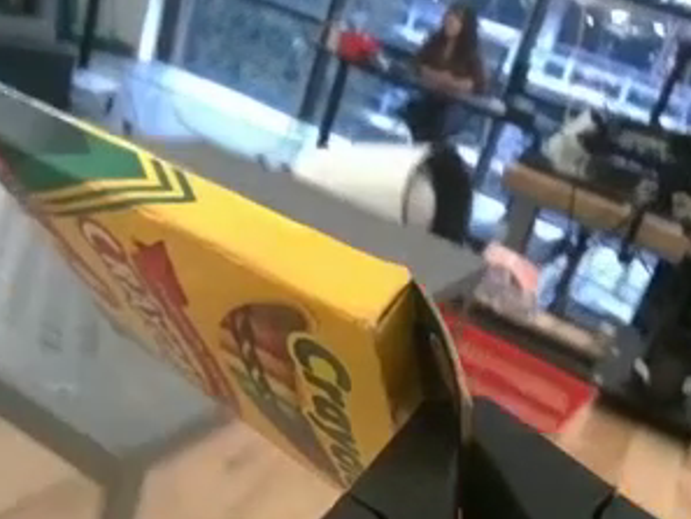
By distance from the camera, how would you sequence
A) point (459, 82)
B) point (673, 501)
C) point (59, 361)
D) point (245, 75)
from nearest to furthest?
point (59, 361)
point (673, 501)
point (459, 82)
point (245, 75)

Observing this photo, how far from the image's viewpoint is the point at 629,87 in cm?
408.6

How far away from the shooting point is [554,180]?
2.132 m

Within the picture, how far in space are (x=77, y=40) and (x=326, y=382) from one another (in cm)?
462.3

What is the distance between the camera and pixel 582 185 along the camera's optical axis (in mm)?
2172

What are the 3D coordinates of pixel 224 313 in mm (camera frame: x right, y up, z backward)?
(-20, -9, -125)

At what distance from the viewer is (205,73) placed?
16.579ft

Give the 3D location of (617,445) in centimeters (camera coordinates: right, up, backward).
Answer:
(23.7, -16.2, -63.3)

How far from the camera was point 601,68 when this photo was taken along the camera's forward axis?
4.126 meters

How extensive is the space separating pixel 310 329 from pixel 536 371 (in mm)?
533

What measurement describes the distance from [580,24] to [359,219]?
13.383 ft

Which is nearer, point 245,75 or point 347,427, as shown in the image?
point 347,427

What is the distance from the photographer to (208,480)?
0.439 m

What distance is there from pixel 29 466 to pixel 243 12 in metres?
4.781

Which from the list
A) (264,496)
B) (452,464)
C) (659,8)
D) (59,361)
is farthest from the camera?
(659,8)

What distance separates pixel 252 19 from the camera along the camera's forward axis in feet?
15.928

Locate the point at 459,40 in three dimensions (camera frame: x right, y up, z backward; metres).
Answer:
(0.664, 1.257, -4.380)

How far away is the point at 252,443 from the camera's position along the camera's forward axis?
487 mm

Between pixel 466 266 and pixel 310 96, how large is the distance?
14.711 feet

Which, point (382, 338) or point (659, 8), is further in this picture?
point (659, 8)

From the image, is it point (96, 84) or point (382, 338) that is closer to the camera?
point (382, 338)

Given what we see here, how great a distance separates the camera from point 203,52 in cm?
503.6

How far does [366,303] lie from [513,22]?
4.477m
